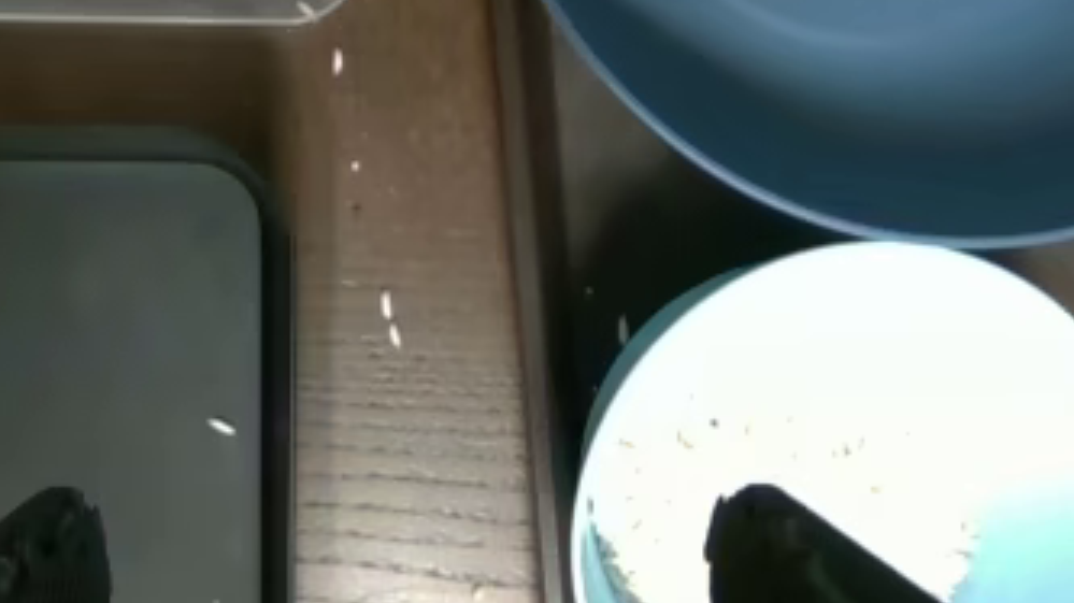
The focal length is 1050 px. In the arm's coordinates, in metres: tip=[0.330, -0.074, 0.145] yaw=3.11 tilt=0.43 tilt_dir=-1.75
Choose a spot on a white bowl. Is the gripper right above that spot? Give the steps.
White bowl: pixel (856, 336)
Going straight down, the gripper lands at: (352, 291)
Gap right in the image: about 0.114 m
Gap up in the image: about -0.007 m
Image right, in the arm's axes = (cos(yaw), sin(yaw)) = (cos(3.11), sin(3.11)) = (-1.000, 0.032)
Image up, in the arm's axes = (-sin(yaw), cos(yaw)) = (-0.032, -1.000)
Move = gap right * image right + gap up * image up = 0.114 * (-1.000, 0.032) + (-0.007) * (-0.032, -1.000) = (-0.114, 0.011) m
Target = tip + move = (0.330, -0.074) + (-0.114, 0.011) = (0.216, -0.063) m
Distance to move = sqrt((-0.114)^2 + 0.011^2) = 0.115 m
Lined up (within 0.02 m)? 0.115 >= 0.02, so no
